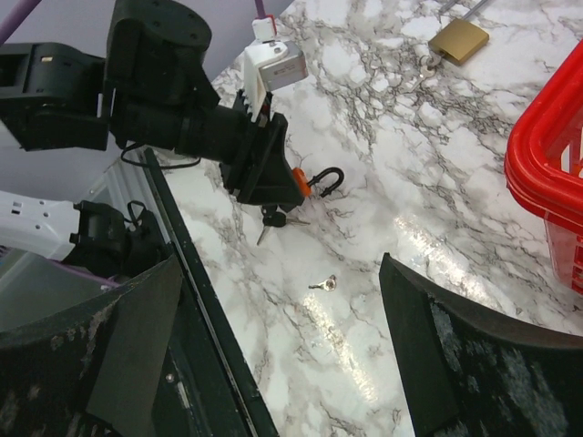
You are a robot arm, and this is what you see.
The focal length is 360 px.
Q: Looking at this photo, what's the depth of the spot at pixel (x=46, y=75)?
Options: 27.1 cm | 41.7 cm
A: 27.1 cm
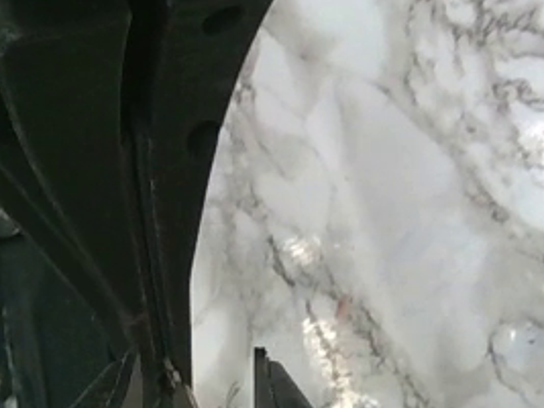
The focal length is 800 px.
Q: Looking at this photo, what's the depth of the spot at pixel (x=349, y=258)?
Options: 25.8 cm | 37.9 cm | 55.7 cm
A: 37.9 cm
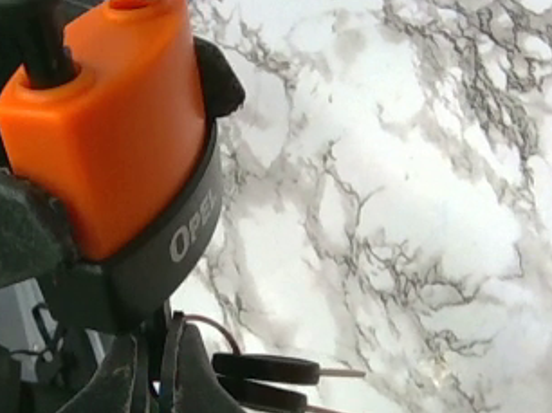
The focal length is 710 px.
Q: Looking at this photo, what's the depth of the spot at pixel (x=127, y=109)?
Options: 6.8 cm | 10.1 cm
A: 10.1 cm
